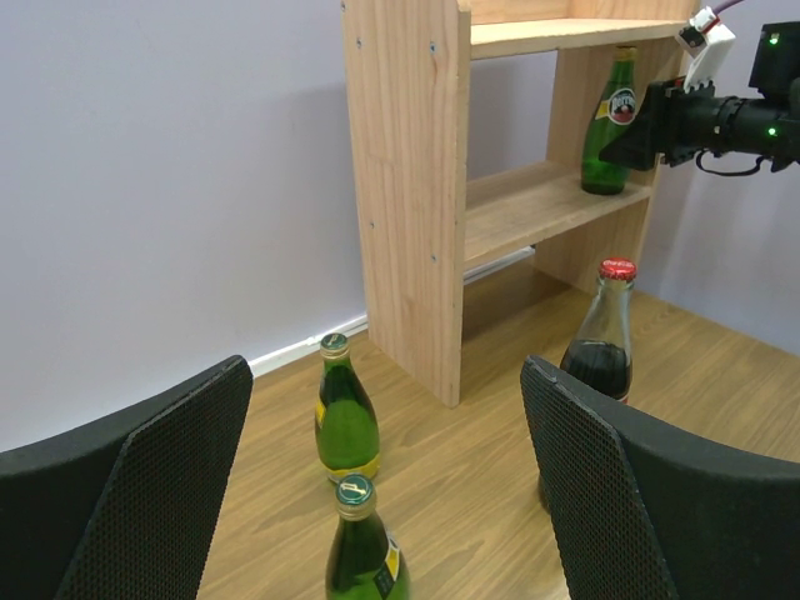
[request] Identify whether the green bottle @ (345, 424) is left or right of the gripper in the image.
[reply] Left.
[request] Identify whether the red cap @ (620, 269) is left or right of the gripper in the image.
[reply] Right.
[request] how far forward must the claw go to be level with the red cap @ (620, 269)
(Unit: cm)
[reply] 17.6 centimetres.
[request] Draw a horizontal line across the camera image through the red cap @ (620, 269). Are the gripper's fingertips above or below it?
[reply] Below.
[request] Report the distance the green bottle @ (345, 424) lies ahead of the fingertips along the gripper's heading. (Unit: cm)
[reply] 14.6 centimetres.
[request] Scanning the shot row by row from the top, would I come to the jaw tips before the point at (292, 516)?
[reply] Yes.
